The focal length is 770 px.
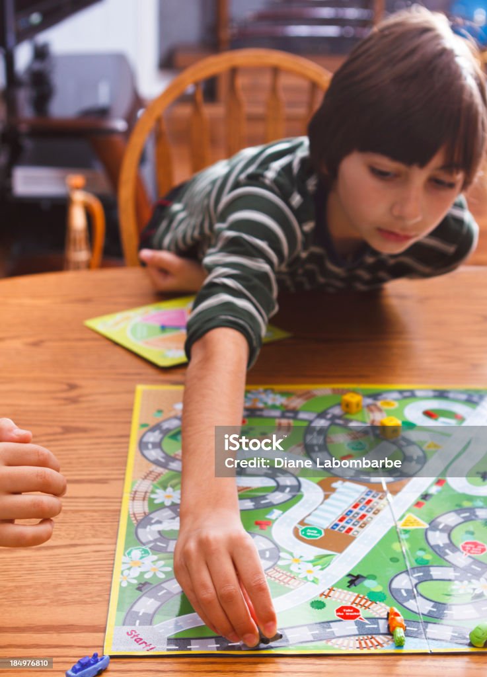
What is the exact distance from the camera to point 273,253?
0.85m

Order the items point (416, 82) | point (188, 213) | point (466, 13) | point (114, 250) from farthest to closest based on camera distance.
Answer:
point (466, 13), point (114, 250), point (188, 213), point (416, 82)

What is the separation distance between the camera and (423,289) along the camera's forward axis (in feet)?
3.39

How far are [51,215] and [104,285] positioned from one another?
54.0 inches

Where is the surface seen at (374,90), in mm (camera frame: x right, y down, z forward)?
(144, -270, 843)

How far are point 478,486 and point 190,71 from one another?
841mm

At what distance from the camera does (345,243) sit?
1.01 metres

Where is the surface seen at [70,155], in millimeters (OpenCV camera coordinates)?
(-544, -576, 2426)

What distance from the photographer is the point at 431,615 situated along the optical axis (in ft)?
1.68

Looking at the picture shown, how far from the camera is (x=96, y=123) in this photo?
1921mm

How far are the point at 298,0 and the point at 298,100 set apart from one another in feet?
1.47

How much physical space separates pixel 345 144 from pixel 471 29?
2.39 meters

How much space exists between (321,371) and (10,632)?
0.43 m

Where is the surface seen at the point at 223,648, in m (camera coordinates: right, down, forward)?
(-0.01, 0.19, 0.48)

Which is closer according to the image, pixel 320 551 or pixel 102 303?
pixel 320 551

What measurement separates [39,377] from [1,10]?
1.63m

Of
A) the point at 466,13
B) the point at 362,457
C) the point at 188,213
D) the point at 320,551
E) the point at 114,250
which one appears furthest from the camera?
the point at 466,13

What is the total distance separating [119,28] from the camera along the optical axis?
357 cm

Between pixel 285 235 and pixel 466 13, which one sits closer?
pixel 285 235

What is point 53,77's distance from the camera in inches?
92.0

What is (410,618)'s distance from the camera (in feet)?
1.67

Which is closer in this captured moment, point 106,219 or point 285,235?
point 285,235

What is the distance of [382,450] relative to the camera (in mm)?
691
